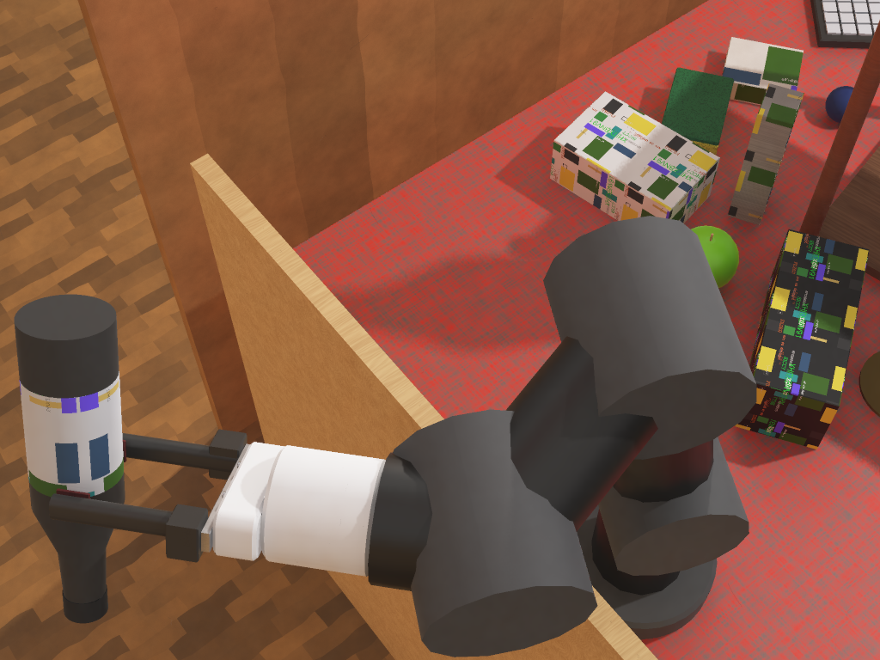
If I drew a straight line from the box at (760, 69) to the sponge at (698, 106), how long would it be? 0.11 m.
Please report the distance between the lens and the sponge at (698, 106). 1.42 m.
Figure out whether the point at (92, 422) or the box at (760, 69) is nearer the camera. The point at (92, 422).
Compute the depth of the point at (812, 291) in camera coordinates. 1.23 m.
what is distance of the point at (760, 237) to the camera 1.37 m.
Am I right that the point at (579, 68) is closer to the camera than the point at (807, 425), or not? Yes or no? No.
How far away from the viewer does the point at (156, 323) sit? 2.04 m.
